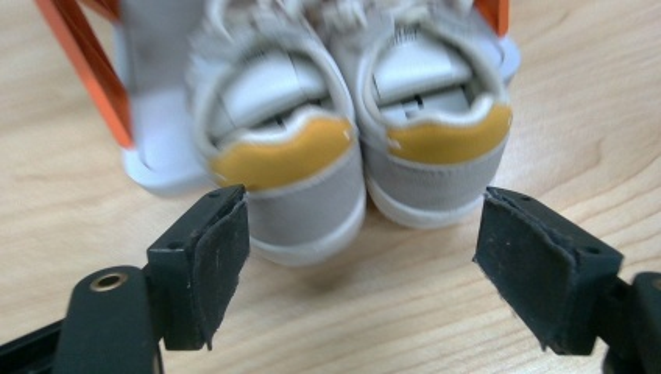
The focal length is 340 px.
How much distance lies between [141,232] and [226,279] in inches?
5.07

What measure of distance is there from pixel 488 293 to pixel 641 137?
13.3cm

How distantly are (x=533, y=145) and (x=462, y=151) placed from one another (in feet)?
0.39

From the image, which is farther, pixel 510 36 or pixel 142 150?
pixel 510 36

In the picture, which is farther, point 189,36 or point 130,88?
point 189,36

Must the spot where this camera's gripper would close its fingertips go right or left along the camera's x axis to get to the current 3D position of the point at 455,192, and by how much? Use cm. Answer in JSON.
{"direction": "right", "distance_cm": 3.3}

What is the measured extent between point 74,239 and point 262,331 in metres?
0.12

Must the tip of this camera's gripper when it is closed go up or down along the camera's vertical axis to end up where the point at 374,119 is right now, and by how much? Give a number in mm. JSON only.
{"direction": "up", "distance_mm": 30}

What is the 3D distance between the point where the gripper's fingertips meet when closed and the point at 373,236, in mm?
65

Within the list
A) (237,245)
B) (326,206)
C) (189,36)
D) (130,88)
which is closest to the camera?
(237,245)

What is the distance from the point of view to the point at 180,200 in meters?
0.19

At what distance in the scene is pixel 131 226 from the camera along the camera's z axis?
182 millimetres

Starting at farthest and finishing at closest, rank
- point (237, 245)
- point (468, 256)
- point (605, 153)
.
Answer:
point (605, 153), point (468, 256), point (237, 245)

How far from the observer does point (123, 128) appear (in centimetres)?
18.3

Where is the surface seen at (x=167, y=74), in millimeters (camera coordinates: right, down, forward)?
(-105, -73, 217)

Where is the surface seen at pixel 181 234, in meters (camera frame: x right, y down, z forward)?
(-0.030, 0.009, 0.067)

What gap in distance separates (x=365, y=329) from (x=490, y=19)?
202mm

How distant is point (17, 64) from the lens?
0.24 metres

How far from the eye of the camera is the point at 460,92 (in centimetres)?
11.2

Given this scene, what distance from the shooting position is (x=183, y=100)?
20.7cm

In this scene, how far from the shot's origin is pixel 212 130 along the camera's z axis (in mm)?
122

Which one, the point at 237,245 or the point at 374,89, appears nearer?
the point at 237,245

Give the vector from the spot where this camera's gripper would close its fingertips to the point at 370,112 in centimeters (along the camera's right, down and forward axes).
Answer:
(0.4, -3.3, 0.1)

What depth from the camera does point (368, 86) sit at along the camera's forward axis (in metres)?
0.11

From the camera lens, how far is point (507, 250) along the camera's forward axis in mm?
82

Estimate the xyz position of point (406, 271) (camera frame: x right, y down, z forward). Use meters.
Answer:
(0.037, 0.042, 0.166)

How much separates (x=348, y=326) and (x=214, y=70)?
0.12 m
